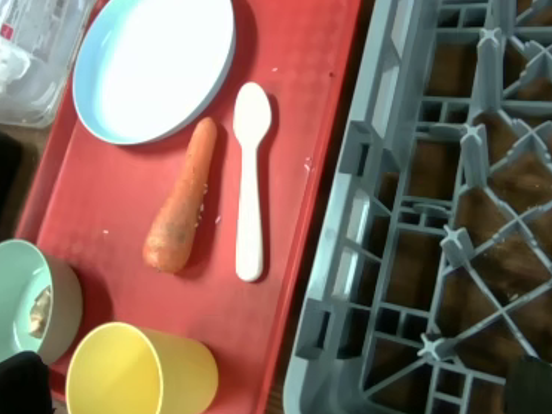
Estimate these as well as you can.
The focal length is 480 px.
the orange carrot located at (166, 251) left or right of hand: left
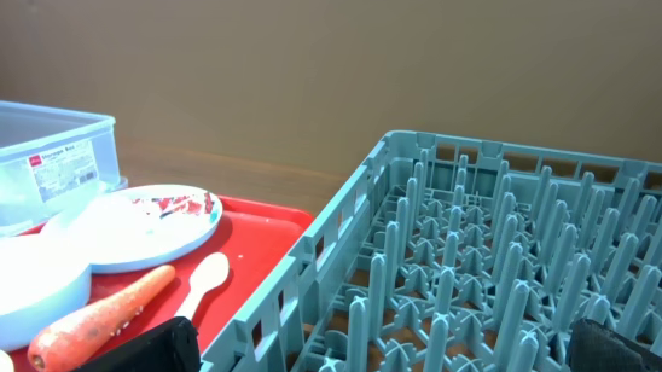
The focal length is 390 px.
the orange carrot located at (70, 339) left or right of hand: left
